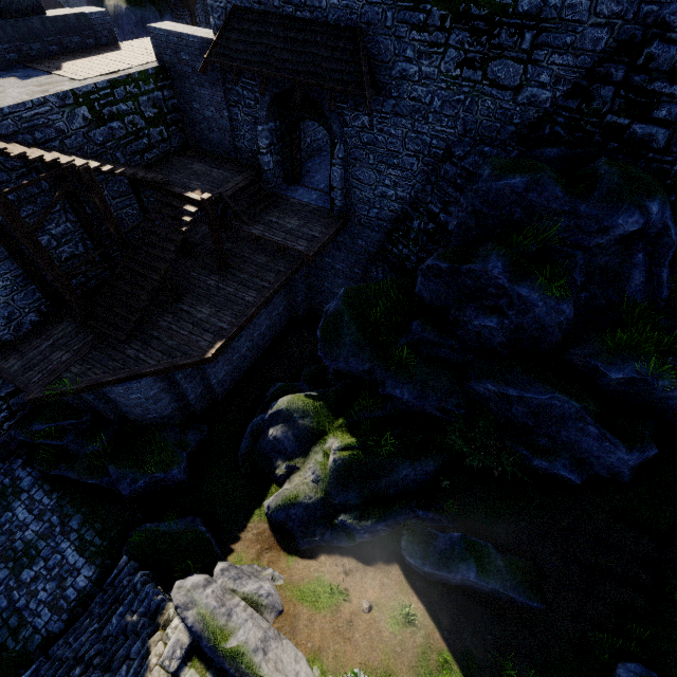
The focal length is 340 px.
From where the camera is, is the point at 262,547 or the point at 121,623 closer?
the point at 121,623

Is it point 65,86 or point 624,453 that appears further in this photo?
point 65,86

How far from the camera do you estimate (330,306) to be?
1273cm

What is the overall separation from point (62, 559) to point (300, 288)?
13.1 metres

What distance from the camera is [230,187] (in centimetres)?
1259

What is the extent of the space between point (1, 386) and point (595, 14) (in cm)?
1983

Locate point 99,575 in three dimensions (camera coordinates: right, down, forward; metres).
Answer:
(-7.26, 7.22, 10.30)

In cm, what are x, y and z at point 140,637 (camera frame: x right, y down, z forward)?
(-495, 746, 845)

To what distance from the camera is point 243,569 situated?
32.6 ft

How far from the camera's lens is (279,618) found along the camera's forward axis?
28.5ft

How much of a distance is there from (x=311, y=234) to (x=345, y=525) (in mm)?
10005

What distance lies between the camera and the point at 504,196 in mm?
8312

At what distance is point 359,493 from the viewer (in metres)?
10.7

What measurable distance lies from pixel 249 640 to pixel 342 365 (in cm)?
730

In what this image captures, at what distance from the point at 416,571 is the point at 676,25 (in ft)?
47.8

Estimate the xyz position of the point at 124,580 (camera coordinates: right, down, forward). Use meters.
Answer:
(-6.20, 7.00, 9.80)

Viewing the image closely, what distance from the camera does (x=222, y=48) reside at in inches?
424

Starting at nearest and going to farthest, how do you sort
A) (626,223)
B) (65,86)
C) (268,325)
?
(626,223), (65,86), (268,325)

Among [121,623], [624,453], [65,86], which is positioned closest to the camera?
[624,453]

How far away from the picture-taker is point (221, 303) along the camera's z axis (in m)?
13.2

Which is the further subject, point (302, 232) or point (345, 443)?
point (302, 232)

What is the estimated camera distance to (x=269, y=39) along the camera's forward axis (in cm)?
1020

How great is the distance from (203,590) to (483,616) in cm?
747
